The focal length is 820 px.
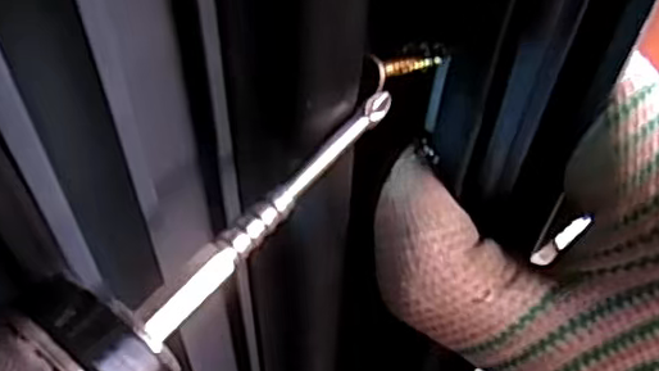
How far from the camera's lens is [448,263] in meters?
0.188

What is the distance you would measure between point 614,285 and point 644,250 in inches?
0.41

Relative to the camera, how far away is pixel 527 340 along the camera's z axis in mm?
187

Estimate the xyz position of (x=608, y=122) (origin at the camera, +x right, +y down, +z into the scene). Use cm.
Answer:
(5.9, -1.3, 17.4)

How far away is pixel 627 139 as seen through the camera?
172mm

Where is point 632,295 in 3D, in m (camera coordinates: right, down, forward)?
(0.065, 0.024, 0.177)

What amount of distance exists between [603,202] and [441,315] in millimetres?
44

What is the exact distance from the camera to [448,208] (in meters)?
0.188

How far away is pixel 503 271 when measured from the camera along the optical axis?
0.627 feet

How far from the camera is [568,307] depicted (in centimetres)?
18.4

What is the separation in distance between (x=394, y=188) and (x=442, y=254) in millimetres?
19

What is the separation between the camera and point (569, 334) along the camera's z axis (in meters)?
0.184

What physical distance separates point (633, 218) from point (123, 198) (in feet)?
2.230

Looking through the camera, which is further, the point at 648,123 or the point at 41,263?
the point at 648,123

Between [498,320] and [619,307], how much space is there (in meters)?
0.026

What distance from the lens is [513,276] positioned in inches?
7.52

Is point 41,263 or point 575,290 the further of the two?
point 575,290

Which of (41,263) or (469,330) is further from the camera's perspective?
(469,330)

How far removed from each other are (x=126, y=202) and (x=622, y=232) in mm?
692

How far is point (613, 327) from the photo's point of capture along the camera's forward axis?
18.0 centimetres

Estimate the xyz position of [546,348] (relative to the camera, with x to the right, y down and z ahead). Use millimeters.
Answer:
(49, 37, 187)
